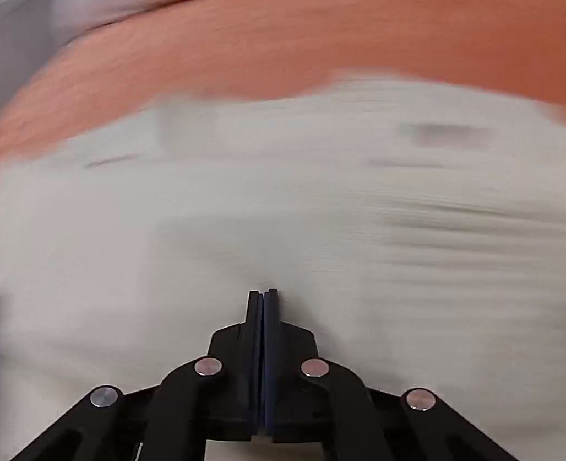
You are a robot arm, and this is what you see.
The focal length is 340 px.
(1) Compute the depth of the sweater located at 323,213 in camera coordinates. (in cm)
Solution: 15.2 cm
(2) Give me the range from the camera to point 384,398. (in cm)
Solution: 7.4 cm
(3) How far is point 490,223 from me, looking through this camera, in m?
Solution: 0.129 m
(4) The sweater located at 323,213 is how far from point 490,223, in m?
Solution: 0.077 m
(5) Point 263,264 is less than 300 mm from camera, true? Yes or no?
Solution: Yes
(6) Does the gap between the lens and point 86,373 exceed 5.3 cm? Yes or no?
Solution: Yes
